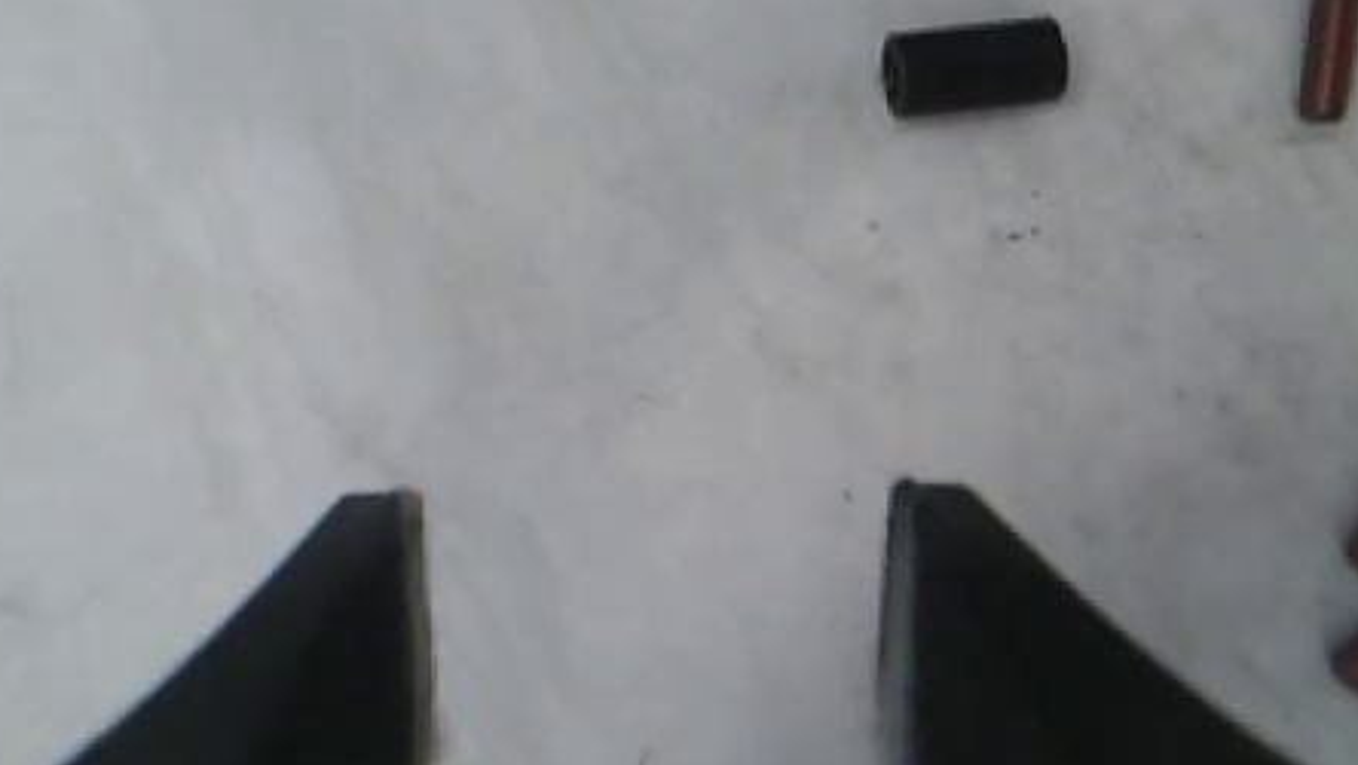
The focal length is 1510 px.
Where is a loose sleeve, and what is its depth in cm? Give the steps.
Pixel: (974, 65)
Edges: (881, 77), (1067, 59)
Size in pixels = √((1067 - 881)² + (77 - 59)²) = 187 px
Real size ≈ 3.7 cm
Distance = focal length × real size / size in pixels = 1510 × 3.7 / 187 = 29.9 cm
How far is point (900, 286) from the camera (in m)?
0.309
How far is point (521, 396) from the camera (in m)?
0.307
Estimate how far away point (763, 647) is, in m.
0.298
